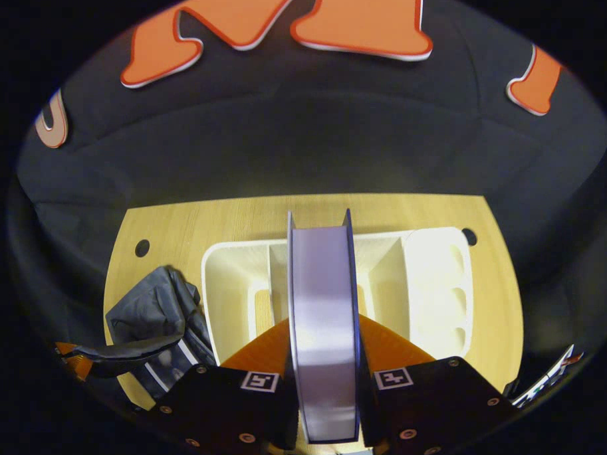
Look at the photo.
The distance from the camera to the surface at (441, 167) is 36.3 centimeters.
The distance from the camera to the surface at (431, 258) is 24.0 centimeters.
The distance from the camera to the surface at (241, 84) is 18.9 centimeters.
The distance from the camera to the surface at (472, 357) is 27.6 centimeters.
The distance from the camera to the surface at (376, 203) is 49.0 centimeters.
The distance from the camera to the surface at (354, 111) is 24.4 centimeters.
